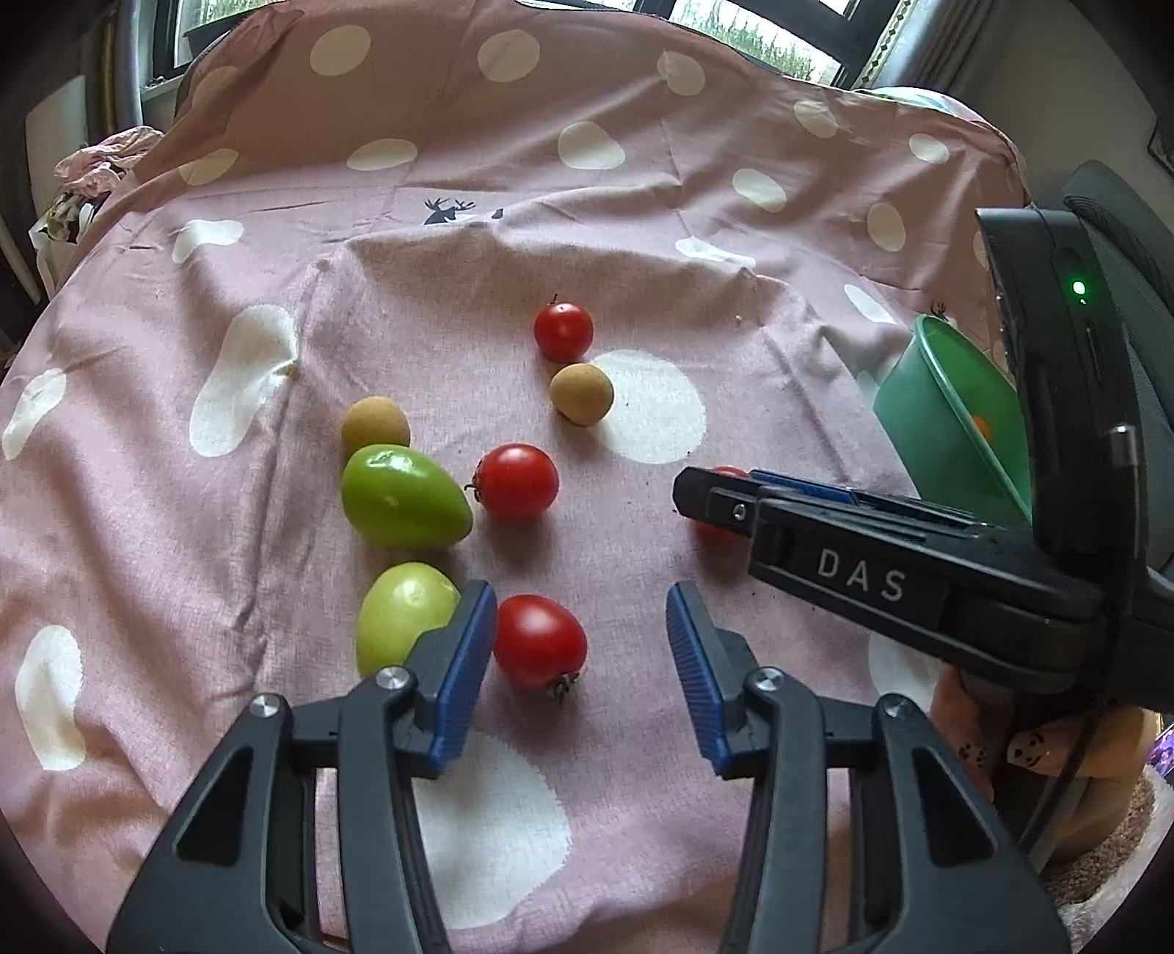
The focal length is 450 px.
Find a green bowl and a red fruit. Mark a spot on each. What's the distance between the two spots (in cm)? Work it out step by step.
Green bowl: at (943, 389), depth ≈ 15.9 cm
Red fruit: at (515, 481), depth ≈ 14.9 cm
Gap in the image plane ≈ 19.6 cm
Depth gap = 15.9 − 14.9 = 1.0 cm
Distance = √(gap in the image plane² + depth gap²) = √(19.6² + 1.0²) = 19.6 cm
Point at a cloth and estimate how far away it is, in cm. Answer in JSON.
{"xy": [752, 233], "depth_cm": 37.3}
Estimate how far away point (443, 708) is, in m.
0.067
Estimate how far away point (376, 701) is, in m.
0.064
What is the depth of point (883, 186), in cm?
40.5
